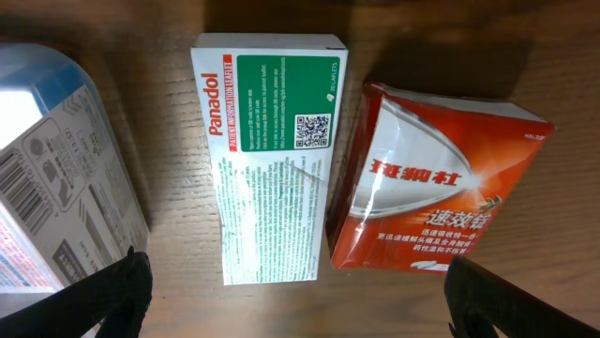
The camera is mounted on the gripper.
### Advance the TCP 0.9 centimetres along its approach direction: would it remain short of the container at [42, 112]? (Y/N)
Y

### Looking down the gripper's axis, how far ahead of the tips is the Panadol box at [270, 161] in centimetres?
3.5 centimetres

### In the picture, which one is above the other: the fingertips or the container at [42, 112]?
the container at [42, 112]

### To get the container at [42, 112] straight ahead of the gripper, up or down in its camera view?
up

